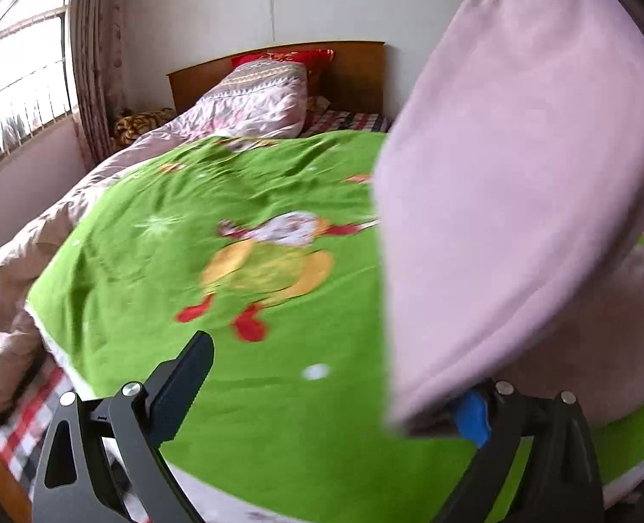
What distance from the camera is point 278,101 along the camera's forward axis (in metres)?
0.931

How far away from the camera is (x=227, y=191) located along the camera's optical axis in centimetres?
28.2

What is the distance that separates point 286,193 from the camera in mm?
282

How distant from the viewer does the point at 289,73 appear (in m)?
0.952

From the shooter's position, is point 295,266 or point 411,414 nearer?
point 411,414

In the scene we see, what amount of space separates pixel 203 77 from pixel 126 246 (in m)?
1.694

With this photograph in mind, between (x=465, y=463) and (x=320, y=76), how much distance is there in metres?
1.599

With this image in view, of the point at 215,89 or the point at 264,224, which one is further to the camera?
the point at 215,89

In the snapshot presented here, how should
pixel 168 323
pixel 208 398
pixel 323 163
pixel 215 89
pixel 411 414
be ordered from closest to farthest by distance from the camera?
pixel 411 414, pixel 208 398, pixel 168 323, pixel 323 163, pixel 215 89

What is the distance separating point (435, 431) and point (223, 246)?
0.203 meters

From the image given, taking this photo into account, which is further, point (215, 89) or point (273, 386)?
point (215, 89)

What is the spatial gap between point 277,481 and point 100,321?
0.653 ft

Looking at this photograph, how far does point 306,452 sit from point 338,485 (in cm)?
2.5

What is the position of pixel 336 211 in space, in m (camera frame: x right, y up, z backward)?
(0.014, 0.048, -0.253)

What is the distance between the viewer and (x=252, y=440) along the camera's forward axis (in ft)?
0.371

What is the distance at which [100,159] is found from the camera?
120.2cm

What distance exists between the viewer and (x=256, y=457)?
10.7 centimetres

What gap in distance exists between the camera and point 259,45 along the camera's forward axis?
45.40 inches

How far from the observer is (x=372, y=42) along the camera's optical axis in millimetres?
1032

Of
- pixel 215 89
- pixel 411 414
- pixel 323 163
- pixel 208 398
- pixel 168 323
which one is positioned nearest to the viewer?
pixel 411 414

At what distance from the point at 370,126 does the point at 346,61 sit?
46.0 centimetres

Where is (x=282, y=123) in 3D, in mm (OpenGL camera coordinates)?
(-144, 511, -884)

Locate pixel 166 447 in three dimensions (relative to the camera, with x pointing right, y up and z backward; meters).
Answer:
(-0.090, -0.108, -0.105)
